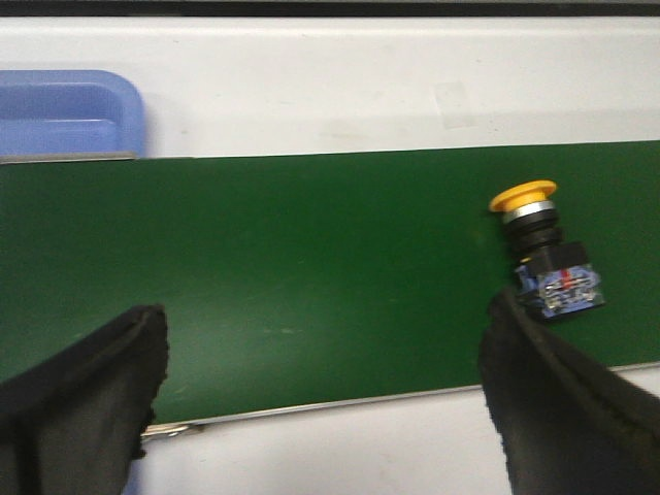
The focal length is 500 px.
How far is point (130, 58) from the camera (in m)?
0.412
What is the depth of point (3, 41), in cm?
40.3
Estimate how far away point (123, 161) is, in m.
0.302
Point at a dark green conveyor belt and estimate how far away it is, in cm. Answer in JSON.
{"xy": [324, 277], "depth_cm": 29.1}
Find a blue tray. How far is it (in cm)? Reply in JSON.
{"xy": [54, 110], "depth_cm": 37.2}
